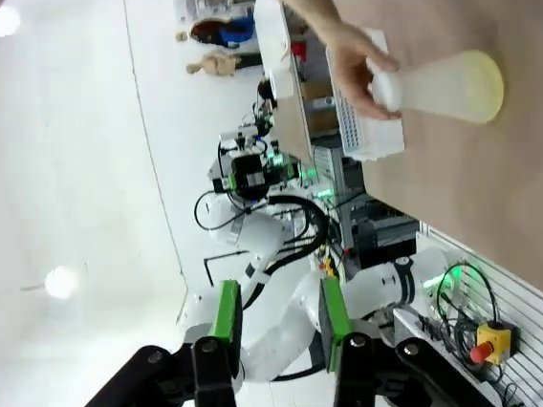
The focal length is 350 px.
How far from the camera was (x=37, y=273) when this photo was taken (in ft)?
12.896

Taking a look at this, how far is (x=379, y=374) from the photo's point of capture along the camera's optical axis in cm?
9.1

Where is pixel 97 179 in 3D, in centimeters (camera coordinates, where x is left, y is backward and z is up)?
(220.6, -402.2, 31.6)

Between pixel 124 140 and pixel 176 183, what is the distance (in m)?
0.867

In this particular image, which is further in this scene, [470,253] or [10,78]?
[10,78]

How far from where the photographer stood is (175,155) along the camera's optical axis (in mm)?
4198

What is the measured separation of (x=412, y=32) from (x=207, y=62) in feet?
12.847

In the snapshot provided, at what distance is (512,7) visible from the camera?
29.7 cm

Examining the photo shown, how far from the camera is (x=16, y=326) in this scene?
12.236 feet

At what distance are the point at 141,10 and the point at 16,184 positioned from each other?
283.9cm

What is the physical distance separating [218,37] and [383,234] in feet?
10.057

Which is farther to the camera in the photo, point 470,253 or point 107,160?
point 107,160

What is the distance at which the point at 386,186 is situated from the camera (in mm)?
838

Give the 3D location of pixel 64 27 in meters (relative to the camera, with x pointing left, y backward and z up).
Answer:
(2.764, -3.628, 2.381)

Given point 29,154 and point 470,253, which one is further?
point 29,154

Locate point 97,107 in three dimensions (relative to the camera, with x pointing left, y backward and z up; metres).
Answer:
(2.196, -3.899, 1.226)

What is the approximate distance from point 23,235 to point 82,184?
1.165 meters

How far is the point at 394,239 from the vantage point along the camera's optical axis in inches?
86.38

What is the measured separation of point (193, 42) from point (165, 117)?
3.427 ft

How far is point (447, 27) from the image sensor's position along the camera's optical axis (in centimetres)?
44.0

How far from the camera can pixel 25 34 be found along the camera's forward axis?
11.489 feet
